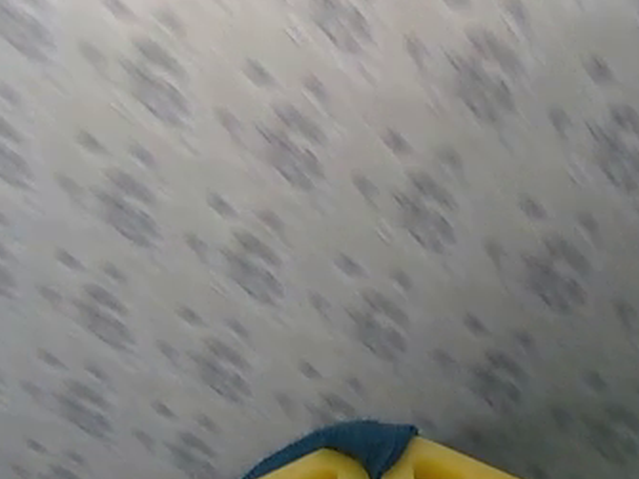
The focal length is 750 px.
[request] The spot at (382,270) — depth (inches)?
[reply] 18.0 inches
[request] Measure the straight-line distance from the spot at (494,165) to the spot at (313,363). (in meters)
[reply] 0.183 meters
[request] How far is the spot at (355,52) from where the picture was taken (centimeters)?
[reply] 39.8 centimeters
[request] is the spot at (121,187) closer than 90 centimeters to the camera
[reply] yes
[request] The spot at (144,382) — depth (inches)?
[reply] 21.0 inches
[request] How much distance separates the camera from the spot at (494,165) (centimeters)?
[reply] 41.4 centimeters
